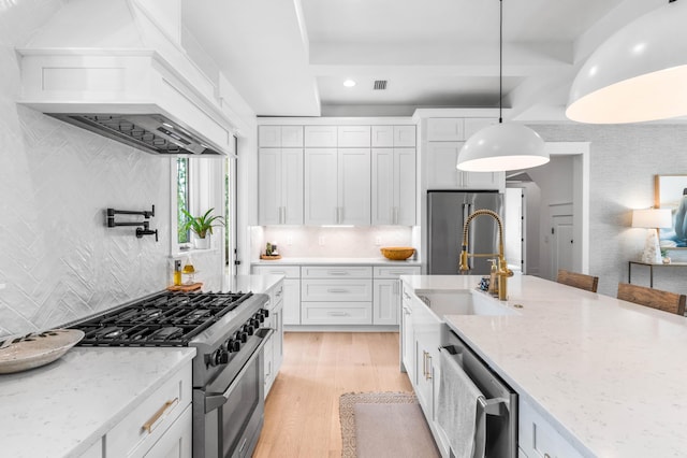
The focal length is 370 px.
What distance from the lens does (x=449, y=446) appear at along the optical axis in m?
1.78

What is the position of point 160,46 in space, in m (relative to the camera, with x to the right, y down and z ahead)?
(-0.70, -0.70, 1.43)

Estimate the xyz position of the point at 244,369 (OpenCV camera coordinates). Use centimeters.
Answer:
(-46, 65, 171)

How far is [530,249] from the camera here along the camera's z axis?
753 cm

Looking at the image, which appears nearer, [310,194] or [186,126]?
[186,126]

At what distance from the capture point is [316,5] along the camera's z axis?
2.82m

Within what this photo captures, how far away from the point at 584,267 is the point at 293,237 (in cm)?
397

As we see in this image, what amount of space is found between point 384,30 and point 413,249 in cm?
257

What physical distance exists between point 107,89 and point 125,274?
3.49 feet

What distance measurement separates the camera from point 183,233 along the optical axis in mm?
3137

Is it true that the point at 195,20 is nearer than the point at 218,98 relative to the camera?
Yes

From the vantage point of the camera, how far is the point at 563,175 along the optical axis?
246 inches

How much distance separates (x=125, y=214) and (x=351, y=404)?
6.52 ft

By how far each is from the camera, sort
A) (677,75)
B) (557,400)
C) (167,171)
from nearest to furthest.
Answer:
(557,400), (677,75), (167,171)

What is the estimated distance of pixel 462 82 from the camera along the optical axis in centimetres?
427

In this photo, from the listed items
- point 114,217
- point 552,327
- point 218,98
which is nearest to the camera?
point 552,327

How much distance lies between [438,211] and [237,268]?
248cm

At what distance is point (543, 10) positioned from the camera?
2900mm

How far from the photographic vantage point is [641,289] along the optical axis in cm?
216

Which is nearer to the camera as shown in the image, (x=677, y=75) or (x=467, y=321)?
(x=677, y=75)

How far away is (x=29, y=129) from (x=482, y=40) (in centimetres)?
339

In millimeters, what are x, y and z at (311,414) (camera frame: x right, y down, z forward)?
(-223, 1306, 2613)

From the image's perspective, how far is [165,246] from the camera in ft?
8.11
